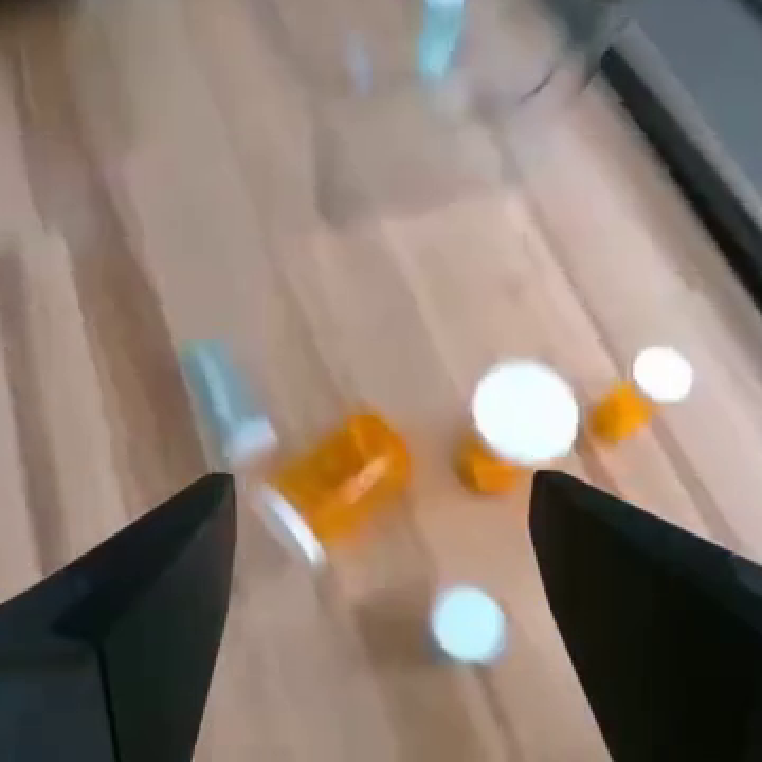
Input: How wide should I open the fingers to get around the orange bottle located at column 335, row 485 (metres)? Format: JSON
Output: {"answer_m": 0.039}
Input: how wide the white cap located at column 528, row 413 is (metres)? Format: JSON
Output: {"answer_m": 0.046}
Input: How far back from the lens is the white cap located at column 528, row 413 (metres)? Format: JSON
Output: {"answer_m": 0.284}
